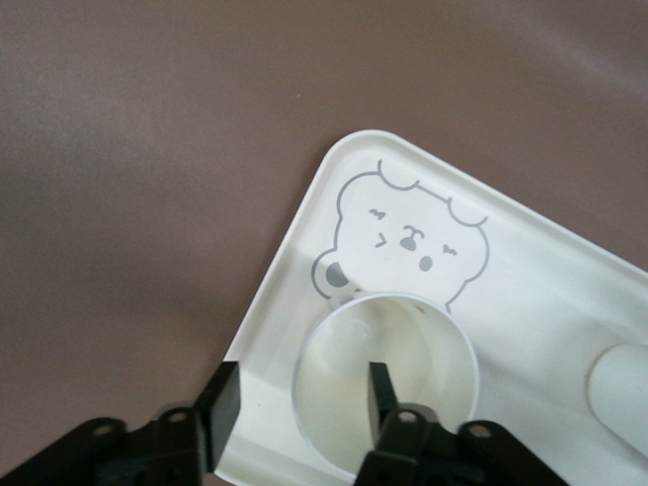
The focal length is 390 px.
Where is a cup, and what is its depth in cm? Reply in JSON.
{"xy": [415, 349], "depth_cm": 22.8}
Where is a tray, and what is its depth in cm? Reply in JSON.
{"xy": [289, 289], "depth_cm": 22.9}
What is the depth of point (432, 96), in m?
0.24
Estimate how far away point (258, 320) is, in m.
0.23
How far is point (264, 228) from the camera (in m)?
0.23
